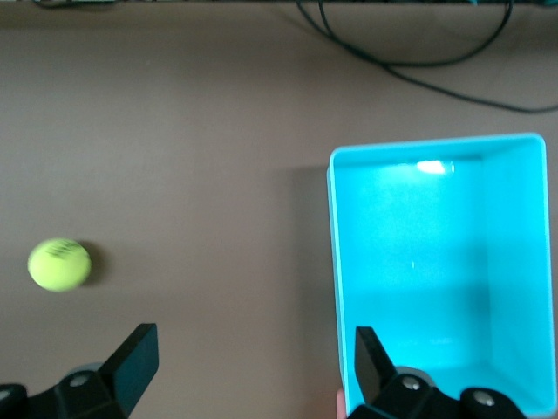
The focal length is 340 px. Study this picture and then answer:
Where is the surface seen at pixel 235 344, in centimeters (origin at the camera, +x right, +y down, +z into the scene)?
(-6.5, 19.0, 48.0)

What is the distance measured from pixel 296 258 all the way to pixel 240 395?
0.214 metres

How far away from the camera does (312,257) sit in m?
0.475

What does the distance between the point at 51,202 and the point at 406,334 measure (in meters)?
0.538

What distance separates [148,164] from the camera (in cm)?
47.0

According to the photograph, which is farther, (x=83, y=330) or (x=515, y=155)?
(x=83, y=330)

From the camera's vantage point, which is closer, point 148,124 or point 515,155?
point 515,155

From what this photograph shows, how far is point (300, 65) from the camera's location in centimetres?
46.5

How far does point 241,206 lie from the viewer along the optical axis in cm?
47.2

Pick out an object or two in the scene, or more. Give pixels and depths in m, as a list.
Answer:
- ball (59, 264): 0.427 m

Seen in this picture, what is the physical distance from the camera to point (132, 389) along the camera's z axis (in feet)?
0.406

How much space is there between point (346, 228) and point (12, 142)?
0.483 m

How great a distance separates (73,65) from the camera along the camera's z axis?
464 millimetres

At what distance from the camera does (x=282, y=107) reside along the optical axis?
46.7 centimetres

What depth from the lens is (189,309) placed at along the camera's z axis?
0.478 metres

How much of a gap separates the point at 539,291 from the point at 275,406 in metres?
0.372

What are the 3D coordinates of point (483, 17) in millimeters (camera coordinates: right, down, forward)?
(280, -267, 463)
